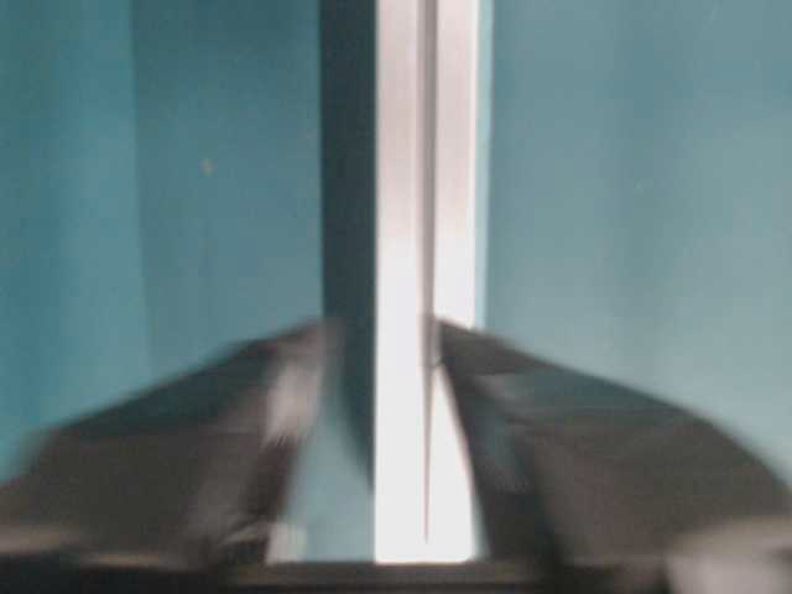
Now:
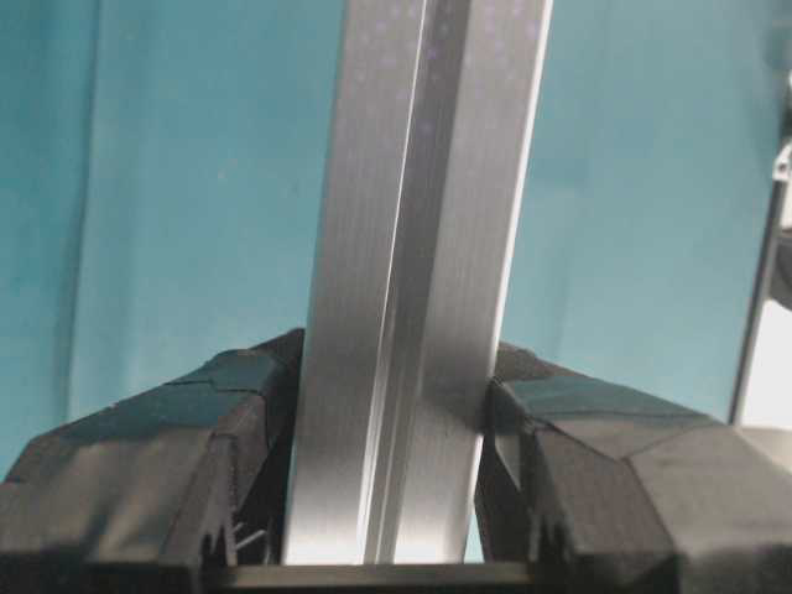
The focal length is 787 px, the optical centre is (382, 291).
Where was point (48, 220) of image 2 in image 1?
out of view
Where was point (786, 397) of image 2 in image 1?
out of view
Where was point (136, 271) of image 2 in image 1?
out of view
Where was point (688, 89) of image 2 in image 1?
out of view
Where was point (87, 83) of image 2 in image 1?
out of view
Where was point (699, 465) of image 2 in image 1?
moved
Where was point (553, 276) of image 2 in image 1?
out of view
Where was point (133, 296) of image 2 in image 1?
out of view
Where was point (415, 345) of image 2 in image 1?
moved
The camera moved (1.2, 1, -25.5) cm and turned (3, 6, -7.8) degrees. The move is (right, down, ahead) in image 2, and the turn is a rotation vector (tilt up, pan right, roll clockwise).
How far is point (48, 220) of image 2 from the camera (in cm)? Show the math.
Match in image 1: out of view, so can't triangulate
Depth ≈ 43.8 cm
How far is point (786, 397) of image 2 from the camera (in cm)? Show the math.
Match in image 1: out of view, so can't triangulate
Depth ≈ 52.5 cm
